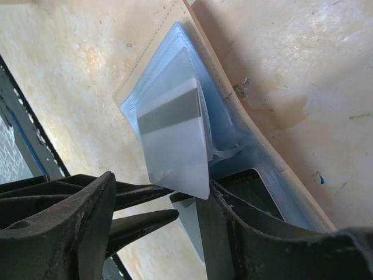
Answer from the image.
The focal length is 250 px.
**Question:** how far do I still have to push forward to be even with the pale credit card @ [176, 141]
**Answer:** 0.2 inches

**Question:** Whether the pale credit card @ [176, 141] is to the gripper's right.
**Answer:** yes

